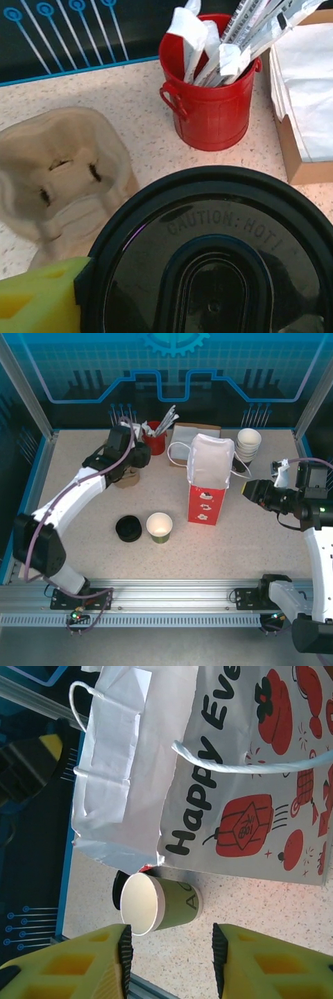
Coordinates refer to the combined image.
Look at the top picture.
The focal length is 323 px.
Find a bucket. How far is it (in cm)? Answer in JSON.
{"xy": [209, 105], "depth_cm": 29.6}
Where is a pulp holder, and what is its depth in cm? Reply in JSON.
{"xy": [52, 170], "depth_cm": 29.8}
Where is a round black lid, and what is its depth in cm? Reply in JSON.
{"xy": [213, 250], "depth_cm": 9.3}
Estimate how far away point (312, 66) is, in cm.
37.6
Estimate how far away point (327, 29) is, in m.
0.402
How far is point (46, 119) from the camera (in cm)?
27.9
